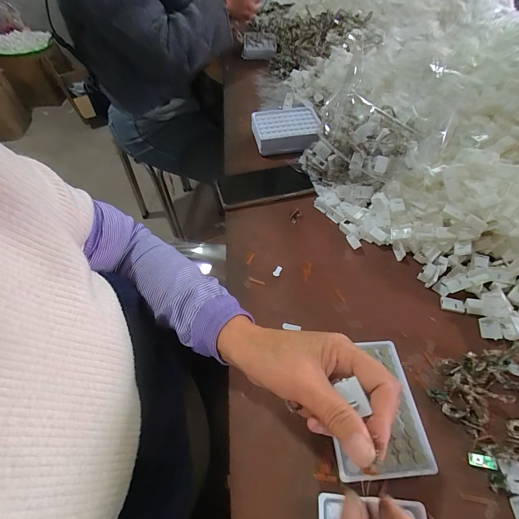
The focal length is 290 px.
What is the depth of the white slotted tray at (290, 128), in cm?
60.2
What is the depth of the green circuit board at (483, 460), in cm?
28.4
